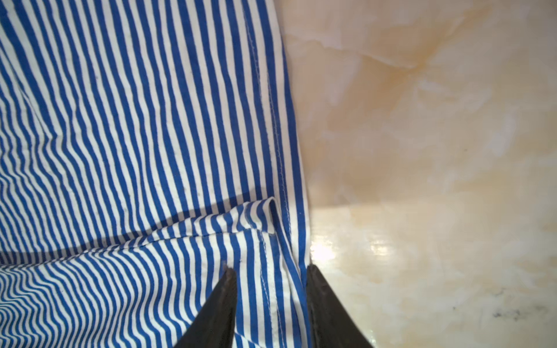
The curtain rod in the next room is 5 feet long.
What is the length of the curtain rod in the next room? 5 feet
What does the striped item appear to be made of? Woven fabric
From where the camera stands, is pixel (185, 137) or pixel (395, 99) closer? Use a full sentence. For pixel (185, 137) versus pixel (395, 99), closer to the camera is pixel (395, 99).
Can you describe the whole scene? A blue and white striped cloth covers the left side of the view, with a raised fold running across its lower part. Two dark gripper fingertips reach in from the bottom near the cloth's edge. The right side is a bare, shiny, cream-coloured surface with marble-like markings and reflected light.
closest to cam between pixel (382, 316) and pixel (455, 87)? Use a full sentence. Between pixel (382, 316) and pixel (455, 87), the one closer to the camera is pixel (455, 87).
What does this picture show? A striped blue and white cloth lies partly folded on a glossy beige surface, with dark gripper fingers at the bottom edge.
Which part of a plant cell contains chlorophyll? The chloroplast
Which one is closer up, pixel (309, 23) or pixel (361, 300)? Use a full sentence. Looking at pixel (309, 23) and pixel (361, 300), the camera sits closer to pixel (309, 23).
